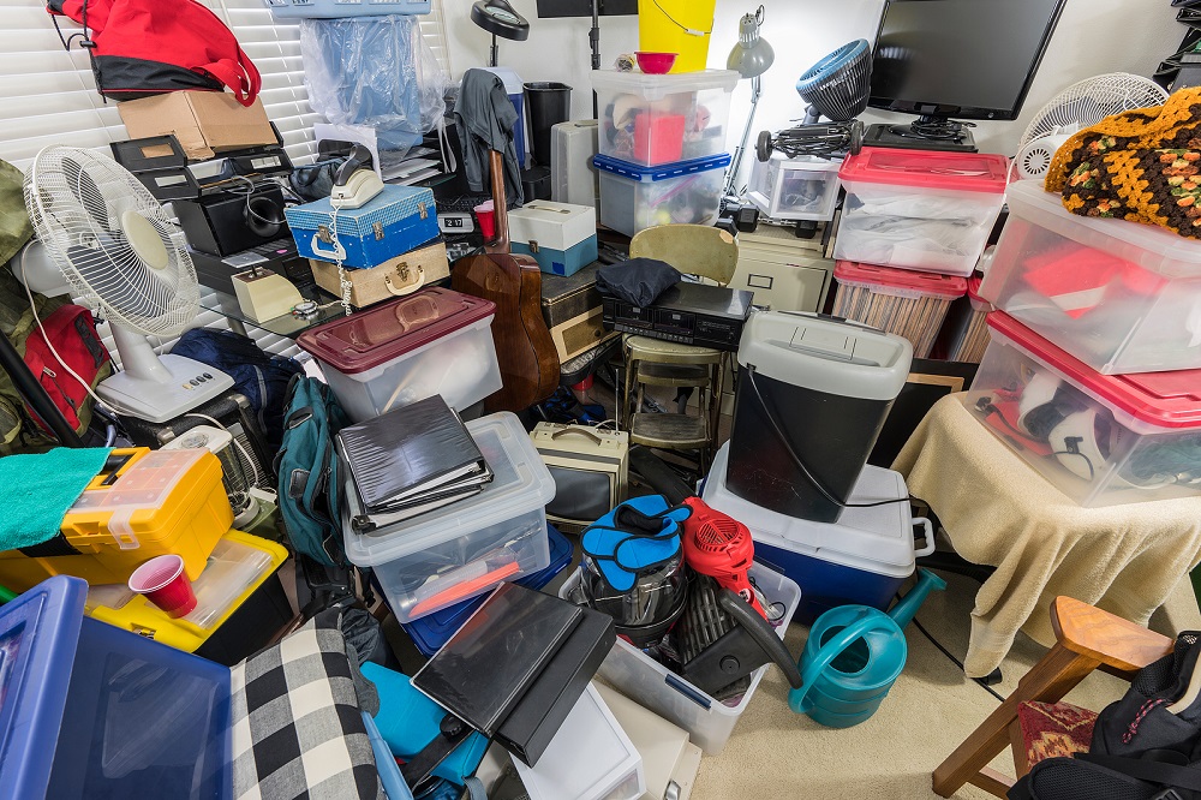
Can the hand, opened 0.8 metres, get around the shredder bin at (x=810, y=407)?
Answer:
Yes.
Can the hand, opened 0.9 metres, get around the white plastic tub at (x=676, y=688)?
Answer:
Yes.
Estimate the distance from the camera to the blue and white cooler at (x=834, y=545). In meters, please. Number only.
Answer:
1.5
